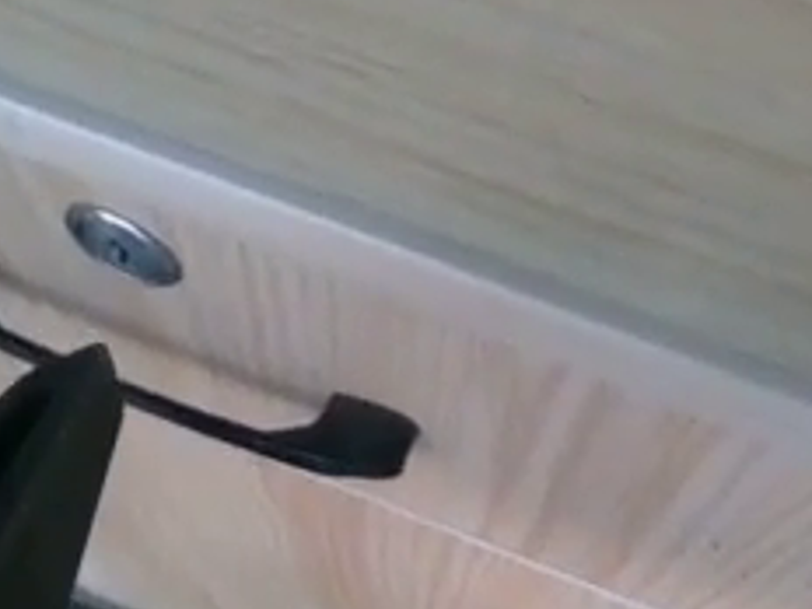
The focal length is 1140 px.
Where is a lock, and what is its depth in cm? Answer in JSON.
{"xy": [120, 243], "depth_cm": 21.4}
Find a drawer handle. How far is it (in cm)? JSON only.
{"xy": [355, 439], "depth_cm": 24.6}
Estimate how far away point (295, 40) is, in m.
0.198
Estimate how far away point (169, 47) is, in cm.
19.5
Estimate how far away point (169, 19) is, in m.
0.198
